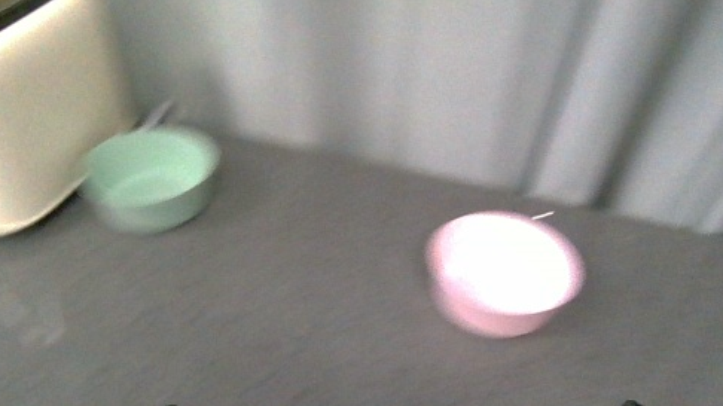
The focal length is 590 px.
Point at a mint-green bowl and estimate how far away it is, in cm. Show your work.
Pixel: (152, 179)
Opposite edges: (85, 180), (214, 180)
Apparent size = 214 - 85 = 129 px
Actual size ≈ 12.1 cm
Depth = focal length · actual size / apparent size = 590 · 12.1 / 129 = 55.3 cm
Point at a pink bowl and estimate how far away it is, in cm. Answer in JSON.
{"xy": [503, 268], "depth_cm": 53.3}
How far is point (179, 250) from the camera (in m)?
0.534
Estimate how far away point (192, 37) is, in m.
0.621
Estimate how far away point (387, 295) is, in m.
0.511
